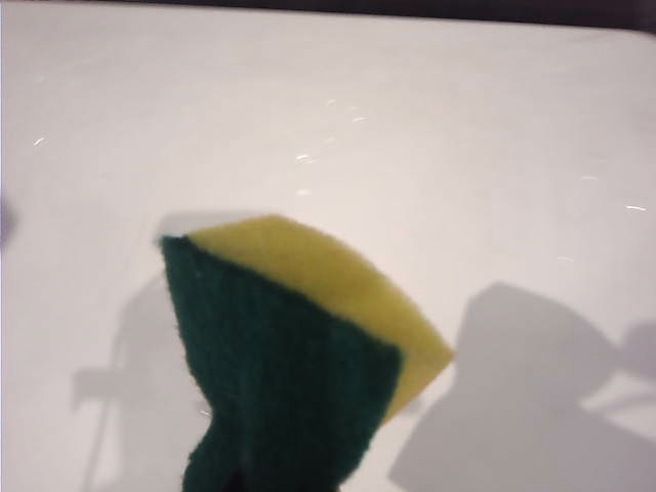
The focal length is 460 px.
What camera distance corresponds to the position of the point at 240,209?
315 mm

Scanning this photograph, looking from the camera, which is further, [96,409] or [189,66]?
[189,66]

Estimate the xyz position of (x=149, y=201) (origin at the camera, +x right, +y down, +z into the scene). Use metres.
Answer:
(-0.130, -0.030, 0.329)

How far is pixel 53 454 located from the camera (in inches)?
10.34

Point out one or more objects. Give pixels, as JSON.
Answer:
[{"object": "sponge", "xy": [291, 358]}]

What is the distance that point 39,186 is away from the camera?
13.87 inches

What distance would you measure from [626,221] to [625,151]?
50mm

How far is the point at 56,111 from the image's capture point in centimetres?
38.4

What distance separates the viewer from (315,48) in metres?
0.366

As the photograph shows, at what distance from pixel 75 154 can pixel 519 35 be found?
1.124ft

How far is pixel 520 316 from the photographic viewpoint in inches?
9.91

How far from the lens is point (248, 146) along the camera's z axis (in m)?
0.336

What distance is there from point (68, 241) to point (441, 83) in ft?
0.930

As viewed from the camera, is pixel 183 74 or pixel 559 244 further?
pixel 183 74

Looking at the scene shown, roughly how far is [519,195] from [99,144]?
0.306 meters

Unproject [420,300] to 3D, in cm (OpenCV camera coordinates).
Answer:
(4.9, 3.2, 26.5)

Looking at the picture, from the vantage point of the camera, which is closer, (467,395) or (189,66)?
(467,395)

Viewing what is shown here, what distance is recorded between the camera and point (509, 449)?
225mm
